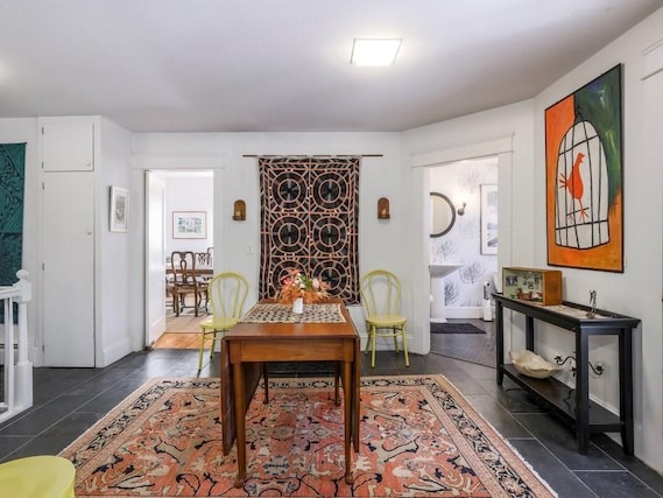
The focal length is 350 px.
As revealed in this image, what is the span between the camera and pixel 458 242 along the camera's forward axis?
540 centimetres

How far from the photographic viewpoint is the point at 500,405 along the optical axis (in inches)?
101

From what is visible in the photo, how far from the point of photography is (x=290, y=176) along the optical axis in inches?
149

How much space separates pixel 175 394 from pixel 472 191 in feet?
15.4

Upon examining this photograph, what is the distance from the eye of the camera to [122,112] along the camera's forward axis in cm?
320

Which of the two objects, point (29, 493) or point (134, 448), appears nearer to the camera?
point (29, 493)

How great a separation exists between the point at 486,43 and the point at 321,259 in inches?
93.9

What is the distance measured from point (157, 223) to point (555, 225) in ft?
13.2

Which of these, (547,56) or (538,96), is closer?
(547,56)

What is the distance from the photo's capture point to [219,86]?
269 centimetres

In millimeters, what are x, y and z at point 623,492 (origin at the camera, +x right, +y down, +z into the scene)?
(1364, 1138, 1680)

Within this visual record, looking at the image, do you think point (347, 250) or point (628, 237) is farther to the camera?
point (347, 250)

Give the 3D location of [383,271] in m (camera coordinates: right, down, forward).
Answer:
(0.56, 0.24, 3.82)

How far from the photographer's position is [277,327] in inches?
74.2

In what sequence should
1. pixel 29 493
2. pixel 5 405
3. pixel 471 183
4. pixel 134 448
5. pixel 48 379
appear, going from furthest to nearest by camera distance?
pixel 471 183 > pixel 48 379 > pixel 5 405 > pixel 134 448 > pixel 29 493

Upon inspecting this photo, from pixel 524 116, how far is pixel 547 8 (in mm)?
1275

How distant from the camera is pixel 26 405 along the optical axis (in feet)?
8.20

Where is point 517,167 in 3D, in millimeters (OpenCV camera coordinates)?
(1593, -697, 3062)

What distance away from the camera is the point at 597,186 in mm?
2264

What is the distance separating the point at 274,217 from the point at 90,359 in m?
2.23

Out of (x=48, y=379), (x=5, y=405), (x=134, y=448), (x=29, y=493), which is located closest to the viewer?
(x=29, y=493)

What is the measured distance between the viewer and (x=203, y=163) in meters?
3.81

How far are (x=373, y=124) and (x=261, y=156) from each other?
4.01 feet
